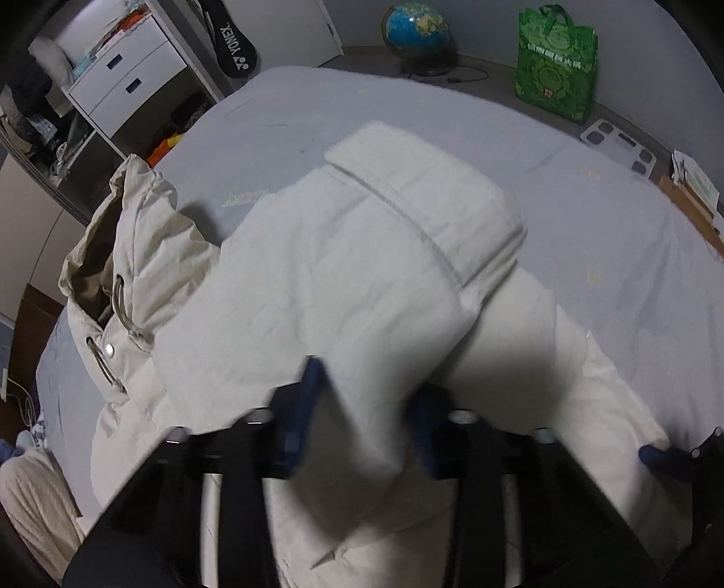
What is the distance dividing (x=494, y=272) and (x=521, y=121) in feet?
0.878

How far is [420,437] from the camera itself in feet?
0.242

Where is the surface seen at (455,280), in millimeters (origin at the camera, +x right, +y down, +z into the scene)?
(37, -6, 104)

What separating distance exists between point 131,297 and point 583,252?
1.252 ft

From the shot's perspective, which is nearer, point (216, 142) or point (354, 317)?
point (354, 317)

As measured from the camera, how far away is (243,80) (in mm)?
1188

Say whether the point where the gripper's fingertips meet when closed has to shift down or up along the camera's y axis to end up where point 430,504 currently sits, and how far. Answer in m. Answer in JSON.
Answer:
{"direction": "down", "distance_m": 0.072}

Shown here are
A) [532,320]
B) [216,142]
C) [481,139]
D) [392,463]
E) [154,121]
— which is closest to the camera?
[392,463]

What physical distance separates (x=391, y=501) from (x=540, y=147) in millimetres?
328

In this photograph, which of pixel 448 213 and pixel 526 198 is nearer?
pixel 448 213

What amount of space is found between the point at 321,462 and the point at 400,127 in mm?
333

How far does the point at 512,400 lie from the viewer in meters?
0.110

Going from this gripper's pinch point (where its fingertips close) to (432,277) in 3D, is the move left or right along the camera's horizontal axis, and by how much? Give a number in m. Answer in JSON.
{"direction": "right", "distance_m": 0.027}

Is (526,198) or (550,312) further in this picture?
(526,198)

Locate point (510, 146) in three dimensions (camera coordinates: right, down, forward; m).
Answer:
(0.153, -0.154, 0.226)

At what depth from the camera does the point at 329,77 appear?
16.87 inches

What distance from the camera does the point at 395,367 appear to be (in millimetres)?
95

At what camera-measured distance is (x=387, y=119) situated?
299 mm

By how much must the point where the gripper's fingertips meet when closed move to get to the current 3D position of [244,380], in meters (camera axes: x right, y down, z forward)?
(-0.065, 0.012, 0.011)

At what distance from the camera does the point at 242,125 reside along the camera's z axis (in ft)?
1.430

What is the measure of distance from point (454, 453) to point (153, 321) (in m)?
0.253

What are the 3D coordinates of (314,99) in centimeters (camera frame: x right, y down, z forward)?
(-8.0, -34.0, 38.9)

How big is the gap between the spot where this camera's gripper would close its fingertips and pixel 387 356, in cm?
3.8

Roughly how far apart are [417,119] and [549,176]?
0.563 feet

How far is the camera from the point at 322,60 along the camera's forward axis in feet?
4.721

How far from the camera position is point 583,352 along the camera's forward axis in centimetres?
11.3

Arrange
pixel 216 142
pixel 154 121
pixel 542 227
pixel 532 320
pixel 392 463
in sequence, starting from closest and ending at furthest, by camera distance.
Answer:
1. pixel 392 463
2. pixel 532 320
3. pixel 542 227
4. pixel 216 142
5. pixel 154 121
